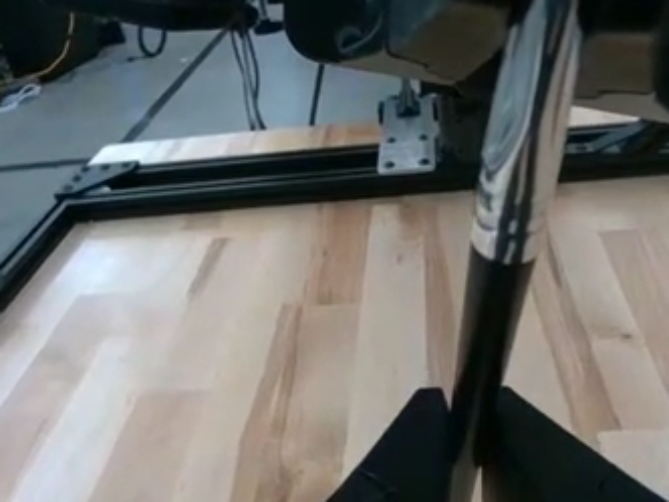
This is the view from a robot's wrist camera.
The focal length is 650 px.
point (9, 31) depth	426.7 cm
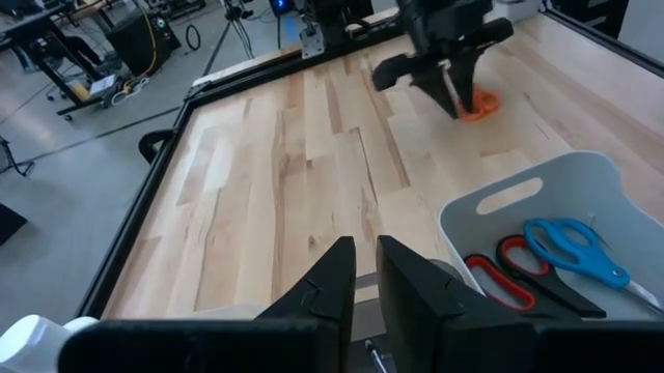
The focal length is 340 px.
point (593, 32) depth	50.0 cm
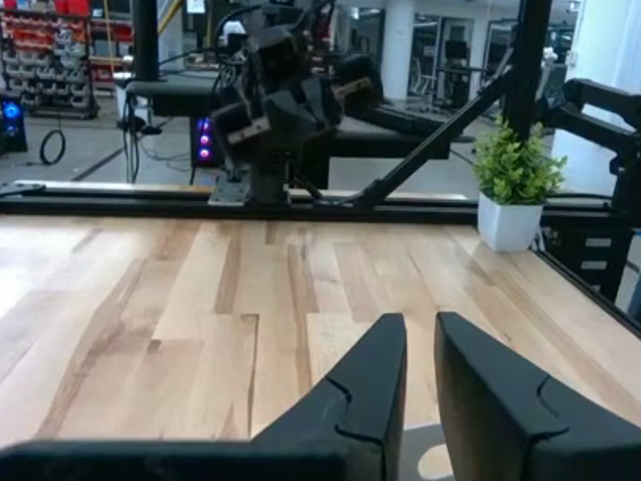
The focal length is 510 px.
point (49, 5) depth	497.5 cm
